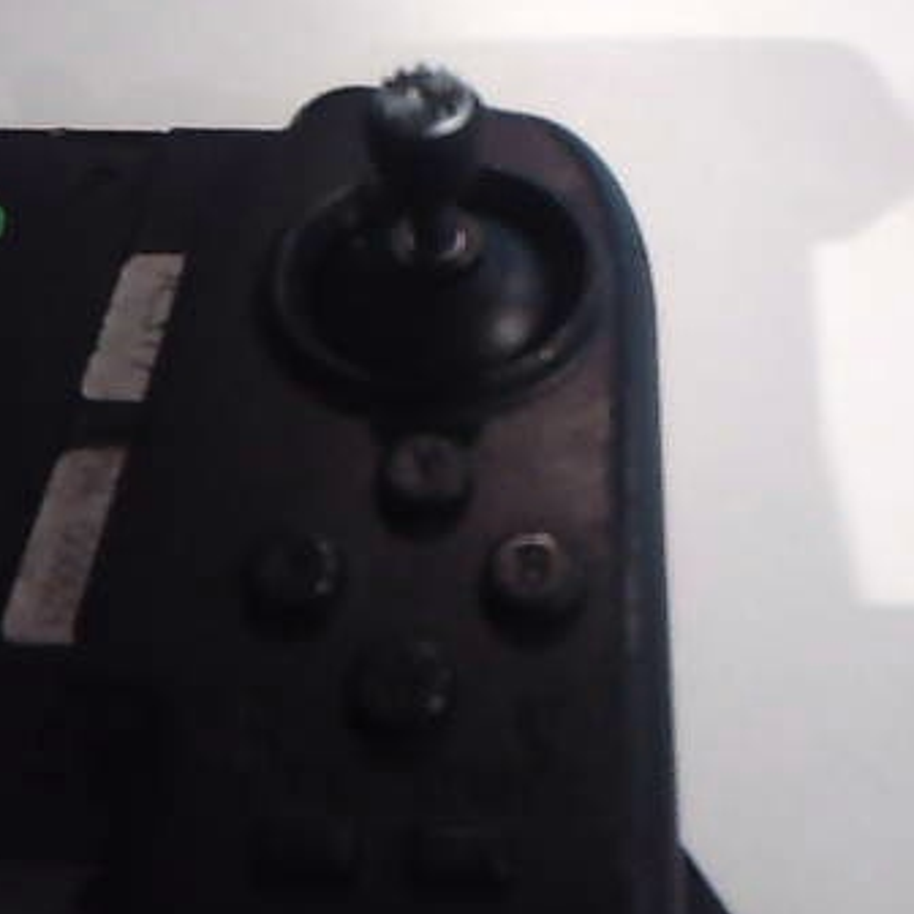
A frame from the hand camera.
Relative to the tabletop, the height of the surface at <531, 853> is 4.9 cm.
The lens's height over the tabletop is 12.7 cm.
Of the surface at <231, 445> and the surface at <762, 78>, the surface at <762, 78> is lower.
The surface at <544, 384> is 4.5 cm above the tabletop.
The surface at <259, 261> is 4.1 cm above the tabletop.
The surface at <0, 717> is 3.4 cm above the tabletop.
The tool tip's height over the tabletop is 2.7 cm.
